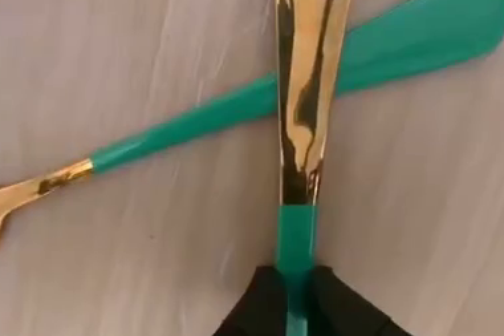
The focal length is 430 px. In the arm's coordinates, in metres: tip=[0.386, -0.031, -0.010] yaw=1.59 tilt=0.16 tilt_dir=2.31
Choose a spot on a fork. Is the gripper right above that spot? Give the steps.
Fork: at (231, 105)
Spot straight below the gripper: (299, 291)
Gap right in the image: about -0.016 m
Gap up in the image: about 0.046 m
Image right, in the arm's axes = (cos(yaw), sin(yaw)) = (cos(1.59), sin(1.59)) = (-0.019, 1.000)
Image up, in the arm's axes = (-sin(yaw), cos(yaw)) = (-1.000, -0.019)
Move = gap right * image right + gap up * image up = -0.016 * (-0.019, 1.000) + 0.046 * (-1.000, -0.019) = (-0.046, -0.017) m
Target = tip + move = (0.386, -0.031) + (-0.046, -0.017) = (0.340, -0.048) m
Length of the move = sqrt((-0.046)^2 + (-0.017)^2) = 0.049 m
Lined up (within 0.02 m)? 0.049 >= 0.02, so no
